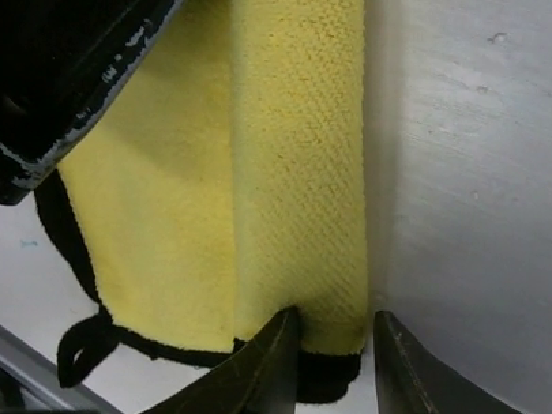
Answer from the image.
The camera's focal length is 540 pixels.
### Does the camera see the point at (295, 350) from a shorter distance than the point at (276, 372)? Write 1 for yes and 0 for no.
0

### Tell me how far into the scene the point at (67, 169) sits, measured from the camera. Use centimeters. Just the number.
18

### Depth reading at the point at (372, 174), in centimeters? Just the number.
13

